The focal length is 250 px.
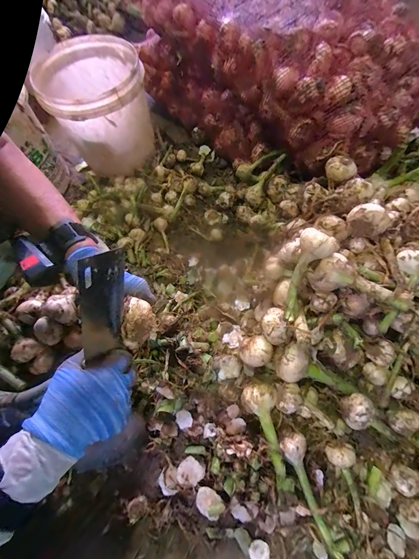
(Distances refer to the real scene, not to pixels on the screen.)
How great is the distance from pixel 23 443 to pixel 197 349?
0.876ft

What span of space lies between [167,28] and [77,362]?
811mm

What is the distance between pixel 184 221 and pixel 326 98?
1.272 feet

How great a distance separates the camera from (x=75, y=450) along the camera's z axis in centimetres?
24.9

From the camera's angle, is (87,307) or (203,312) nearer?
(87,307)

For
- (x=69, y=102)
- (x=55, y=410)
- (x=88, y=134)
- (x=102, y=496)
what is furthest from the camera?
(x=88, y=134)

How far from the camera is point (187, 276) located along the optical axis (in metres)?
0.578

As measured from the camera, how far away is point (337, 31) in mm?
431

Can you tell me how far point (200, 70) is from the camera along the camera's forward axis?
2.085 feet

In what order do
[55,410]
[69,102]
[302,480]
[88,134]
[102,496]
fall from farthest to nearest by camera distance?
[88,134] > [69,102] > [102,496] > [302,480] > [55,410]

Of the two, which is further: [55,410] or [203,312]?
[203,312]

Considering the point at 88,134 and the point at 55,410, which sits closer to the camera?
the point at 55,410

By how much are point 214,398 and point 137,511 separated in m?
0.215

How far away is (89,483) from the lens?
0.433 metres

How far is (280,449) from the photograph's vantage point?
1.290ft

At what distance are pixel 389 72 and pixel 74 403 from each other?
702mm

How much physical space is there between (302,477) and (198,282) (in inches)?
15.10

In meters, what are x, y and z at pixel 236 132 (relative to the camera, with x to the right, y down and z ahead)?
(0.070, -0.380, 0.645)

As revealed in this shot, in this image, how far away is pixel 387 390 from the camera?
397 millimetres

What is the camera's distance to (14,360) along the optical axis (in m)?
0.444

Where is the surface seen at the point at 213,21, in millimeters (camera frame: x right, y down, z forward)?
(7, -526, 510)

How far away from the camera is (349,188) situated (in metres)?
0.415

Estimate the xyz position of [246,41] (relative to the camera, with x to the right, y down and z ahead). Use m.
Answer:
(0.072, -0.457, 0.480)
